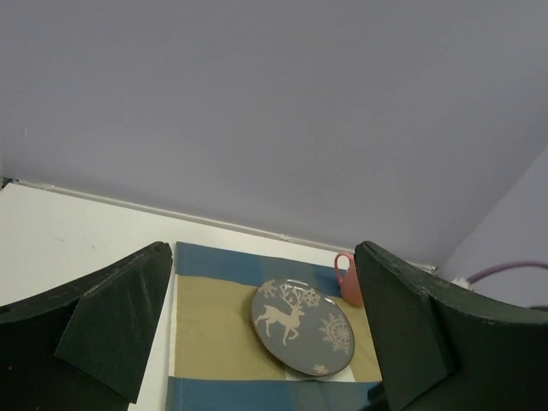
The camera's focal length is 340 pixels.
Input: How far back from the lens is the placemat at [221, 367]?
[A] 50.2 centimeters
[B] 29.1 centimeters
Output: [A]
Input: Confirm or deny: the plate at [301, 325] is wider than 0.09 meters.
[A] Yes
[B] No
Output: [A]
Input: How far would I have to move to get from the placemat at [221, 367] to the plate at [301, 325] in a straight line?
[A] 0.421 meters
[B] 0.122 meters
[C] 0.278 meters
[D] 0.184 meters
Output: [D]
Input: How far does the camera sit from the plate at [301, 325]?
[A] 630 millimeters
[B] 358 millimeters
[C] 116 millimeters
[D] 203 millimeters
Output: [A]
